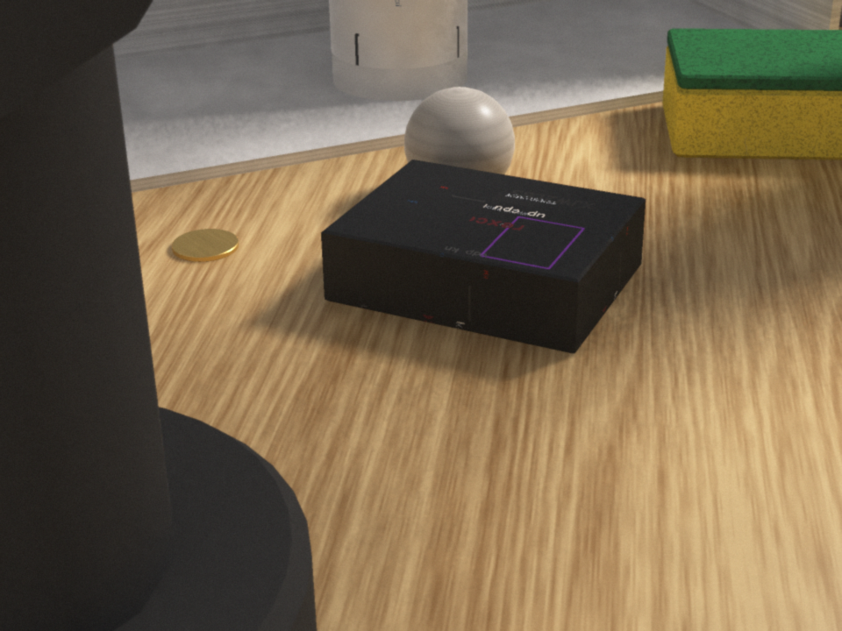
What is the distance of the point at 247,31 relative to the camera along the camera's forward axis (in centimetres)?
69.7

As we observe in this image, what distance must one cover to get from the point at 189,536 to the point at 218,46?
44.5cm

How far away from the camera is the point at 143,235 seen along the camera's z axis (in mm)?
510

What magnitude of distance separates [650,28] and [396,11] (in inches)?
6.78

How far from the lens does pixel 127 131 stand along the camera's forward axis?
590 millimetres

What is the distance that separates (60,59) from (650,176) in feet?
1.27

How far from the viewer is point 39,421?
0.24m

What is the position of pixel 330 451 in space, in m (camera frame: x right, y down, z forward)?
(-0.025, 0.038, 0.382)

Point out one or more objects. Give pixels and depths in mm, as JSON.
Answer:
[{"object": "coin", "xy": [205, 244], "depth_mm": 497}]

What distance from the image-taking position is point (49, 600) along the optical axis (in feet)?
0.83

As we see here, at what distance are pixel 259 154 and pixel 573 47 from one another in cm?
19.8

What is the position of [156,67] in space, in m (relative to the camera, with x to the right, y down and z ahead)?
(-0.129, -0.121, 0.666)

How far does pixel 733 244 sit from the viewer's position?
0.49m

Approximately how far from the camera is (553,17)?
0.73 metres

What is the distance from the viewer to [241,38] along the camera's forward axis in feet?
2.29

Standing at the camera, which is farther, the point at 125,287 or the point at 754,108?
the point at 754,108

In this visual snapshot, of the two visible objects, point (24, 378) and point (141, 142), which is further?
point (141, 142)

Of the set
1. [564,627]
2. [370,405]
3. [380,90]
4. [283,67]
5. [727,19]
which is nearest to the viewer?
[564,627]
